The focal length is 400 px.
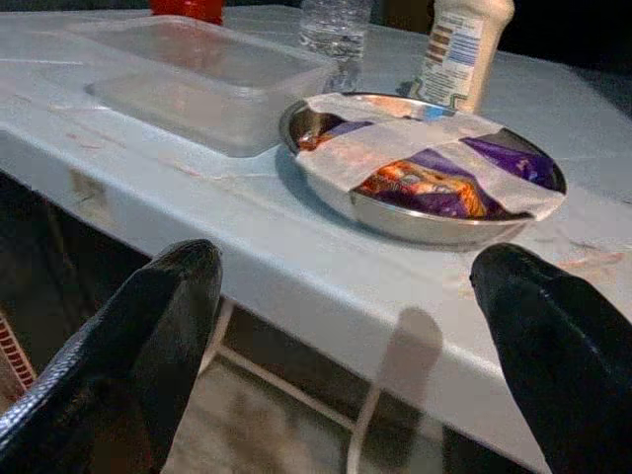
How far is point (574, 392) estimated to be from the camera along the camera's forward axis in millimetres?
66

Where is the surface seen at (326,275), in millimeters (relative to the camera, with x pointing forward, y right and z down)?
(191, 5, 20)

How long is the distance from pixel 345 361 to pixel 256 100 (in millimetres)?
173

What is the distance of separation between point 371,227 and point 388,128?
8.1 cm

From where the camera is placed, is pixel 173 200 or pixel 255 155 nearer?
pixel 173 200

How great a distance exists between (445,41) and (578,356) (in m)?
0.33

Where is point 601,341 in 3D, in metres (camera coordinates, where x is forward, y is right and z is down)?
(0.063, 0.044, 0.017)

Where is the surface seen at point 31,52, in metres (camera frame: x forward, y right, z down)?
(0.399, -0.281, -0.177)

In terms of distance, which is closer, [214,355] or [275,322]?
[275,322]

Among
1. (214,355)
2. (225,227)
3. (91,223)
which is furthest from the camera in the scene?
(214,355)

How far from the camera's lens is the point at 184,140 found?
0.29 m

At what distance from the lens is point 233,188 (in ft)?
0.82

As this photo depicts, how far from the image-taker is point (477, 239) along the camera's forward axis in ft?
0.69

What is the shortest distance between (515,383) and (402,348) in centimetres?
9.1

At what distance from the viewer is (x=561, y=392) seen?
2.74 inches

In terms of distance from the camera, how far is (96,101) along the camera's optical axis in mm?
332

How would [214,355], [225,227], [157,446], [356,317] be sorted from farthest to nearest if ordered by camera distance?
[214,355] → [225,227] → [356,317] → [157,446]

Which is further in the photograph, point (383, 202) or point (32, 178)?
point (32, 178)

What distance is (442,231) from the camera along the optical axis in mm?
203

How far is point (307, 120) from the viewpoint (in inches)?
10.99

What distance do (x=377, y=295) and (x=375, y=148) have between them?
99mm

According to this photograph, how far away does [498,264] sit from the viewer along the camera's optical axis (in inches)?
3.61

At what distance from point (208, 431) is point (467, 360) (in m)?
0.86
